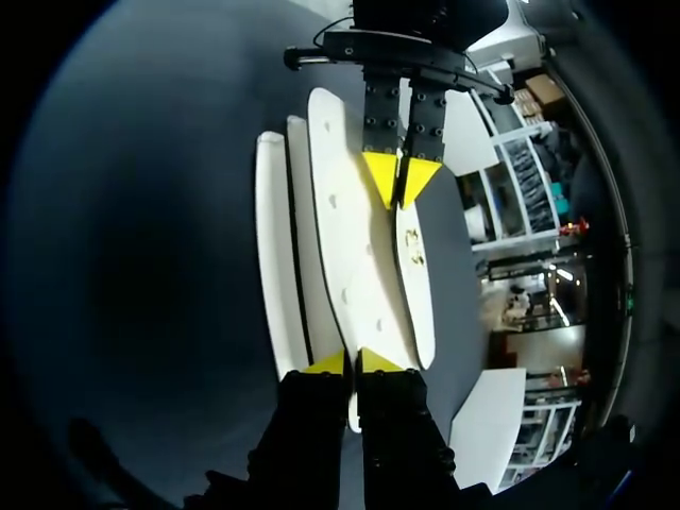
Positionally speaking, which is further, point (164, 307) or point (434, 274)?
point (434, 274)

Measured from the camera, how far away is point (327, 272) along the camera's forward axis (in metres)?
0.104

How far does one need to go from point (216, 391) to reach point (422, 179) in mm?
183

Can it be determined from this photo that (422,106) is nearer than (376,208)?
Yes

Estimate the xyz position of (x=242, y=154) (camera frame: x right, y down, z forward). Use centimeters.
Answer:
(-7.6, -7.7, 13.2)

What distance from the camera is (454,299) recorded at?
15.28 inches

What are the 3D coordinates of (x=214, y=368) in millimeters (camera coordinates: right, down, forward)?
(-77, 59, 100)

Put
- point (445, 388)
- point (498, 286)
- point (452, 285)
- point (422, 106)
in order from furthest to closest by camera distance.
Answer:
point (498, 286)
point (452, 285)
point (445, 388)
point (422, 106)

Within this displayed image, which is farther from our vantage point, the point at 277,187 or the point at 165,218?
the point at 277,187

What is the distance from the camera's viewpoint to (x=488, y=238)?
2089 mm

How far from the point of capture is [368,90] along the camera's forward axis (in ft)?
0.350

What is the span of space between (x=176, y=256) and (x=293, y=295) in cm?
7.9

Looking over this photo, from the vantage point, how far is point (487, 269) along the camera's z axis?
6.975ft

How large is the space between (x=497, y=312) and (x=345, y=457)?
13.341 feet

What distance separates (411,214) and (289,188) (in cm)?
9.7

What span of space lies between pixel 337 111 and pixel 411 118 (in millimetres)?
53

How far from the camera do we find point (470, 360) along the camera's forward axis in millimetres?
448

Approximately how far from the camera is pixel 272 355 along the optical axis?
12.9 centimetres

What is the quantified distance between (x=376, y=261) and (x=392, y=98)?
0.104 metres

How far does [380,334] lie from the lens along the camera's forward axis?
0.129 metres

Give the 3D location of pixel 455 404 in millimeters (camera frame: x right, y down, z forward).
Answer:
(211, 286, 357)

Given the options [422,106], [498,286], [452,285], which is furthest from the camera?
[498,286]

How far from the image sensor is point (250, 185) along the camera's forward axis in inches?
5.32
